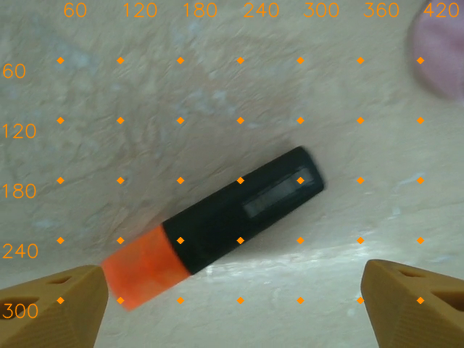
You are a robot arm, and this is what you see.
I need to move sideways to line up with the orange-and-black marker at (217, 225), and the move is 7 mm left.
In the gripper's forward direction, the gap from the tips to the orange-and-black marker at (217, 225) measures 29 mm.
